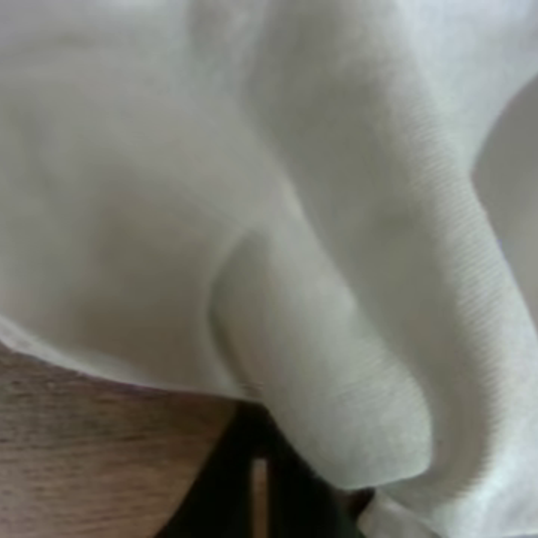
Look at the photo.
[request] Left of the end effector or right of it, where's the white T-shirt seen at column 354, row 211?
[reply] Going by the photo, right.
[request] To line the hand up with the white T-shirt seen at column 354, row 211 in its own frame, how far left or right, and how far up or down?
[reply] Move 0.6 inches to the right and 1.8 inches up.
